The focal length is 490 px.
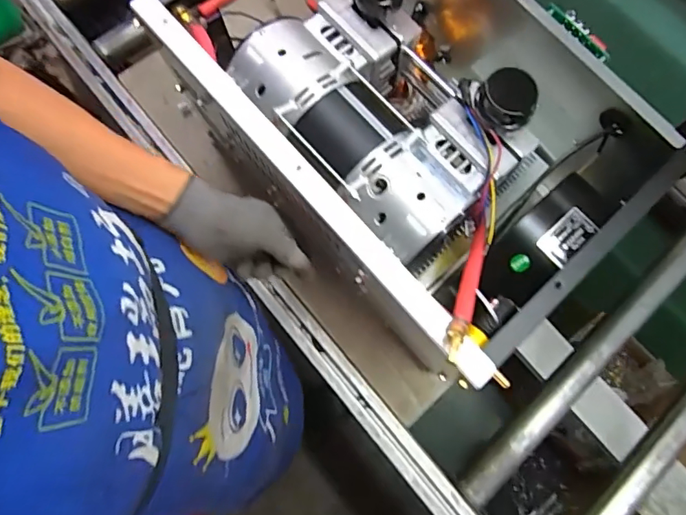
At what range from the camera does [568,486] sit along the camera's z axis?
47.24 inches

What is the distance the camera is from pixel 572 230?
1.534ft

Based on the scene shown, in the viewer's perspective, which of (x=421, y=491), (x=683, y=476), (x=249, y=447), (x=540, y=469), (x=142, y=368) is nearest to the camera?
(x=142, y=368)

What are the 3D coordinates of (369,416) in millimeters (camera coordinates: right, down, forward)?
(42, 211, 697)

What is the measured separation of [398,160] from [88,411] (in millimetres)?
315

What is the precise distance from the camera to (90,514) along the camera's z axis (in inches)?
12.17

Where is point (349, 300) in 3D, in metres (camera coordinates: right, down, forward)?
(0.014, 0.059, 0.734)

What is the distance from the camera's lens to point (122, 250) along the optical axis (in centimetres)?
37.2

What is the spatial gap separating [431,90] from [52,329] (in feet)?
1.546

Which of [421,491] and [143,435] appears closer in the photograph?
[143,435]

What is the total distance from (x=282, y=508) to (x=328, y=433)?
204mm

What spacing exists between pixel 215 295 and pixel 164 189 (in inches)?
4.65

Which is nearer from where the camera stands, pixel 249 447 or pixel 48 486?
pixel 48 486

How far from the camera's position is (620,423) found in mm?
884

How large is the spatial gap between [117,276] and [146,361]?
2.46 inches

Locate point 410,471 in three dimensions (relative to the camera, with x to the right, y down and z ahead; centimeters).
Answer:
(9.5, 27.7, 67.6)

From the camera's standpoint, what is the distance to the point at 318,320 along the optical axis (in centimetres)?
72.7

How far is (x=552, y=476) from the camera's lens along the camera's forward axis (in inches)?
48.66

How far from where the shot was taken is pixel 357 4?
0.499 m

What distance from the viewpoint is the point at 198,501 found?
0.536 metres

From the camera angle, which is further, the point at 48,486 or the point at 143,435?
the point at 143,435

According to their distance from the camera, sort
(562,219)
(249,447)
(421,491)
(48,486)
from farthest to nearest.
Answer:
(421,491), (249,447), (562,219), (48,486)

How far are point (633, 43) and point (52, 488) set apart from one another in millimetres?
986
